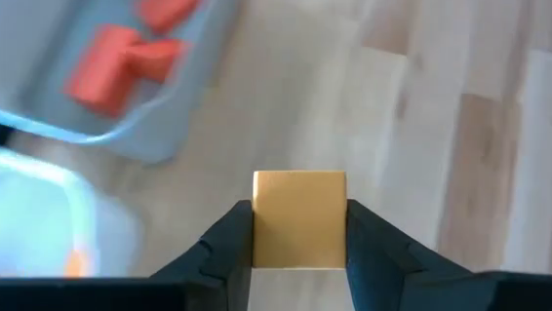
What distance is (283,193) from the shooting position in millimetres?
98

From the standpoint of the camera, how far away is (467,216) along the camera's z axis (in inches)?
8.27

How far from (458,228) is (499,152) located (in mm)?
63

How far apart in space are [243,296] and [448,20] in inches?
10.44

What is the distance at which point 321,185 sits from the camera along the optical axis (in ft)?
0.323

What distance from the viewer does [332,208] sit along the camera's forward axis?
97mm

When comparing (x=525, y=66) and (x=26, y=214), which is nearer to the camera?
(x=26, y=214)

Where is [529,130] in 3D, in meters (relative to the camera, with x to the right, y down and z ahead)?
(0.179, -0.018, 0.226)

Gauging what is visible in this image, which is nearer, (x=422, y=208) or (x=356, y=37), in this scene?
(x=422, y=208)

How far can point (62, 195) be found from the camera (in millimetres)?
219

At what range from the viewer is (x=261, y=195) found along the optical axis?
0.323 feet

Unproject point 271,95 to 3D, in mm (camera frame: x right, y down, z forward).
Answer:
(-4, -45, 239)

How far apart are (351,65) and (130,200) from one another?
0.191 metres

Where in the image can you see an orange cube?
(297, 216)

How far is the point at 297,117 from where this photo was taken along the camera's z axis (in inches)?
9.19

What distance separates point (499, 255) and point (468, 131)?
8.6 cm

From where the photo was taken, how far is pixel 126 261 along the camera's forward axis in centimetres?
19.5

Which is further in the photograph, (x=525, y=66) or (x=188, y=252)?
(x=525, y=66)
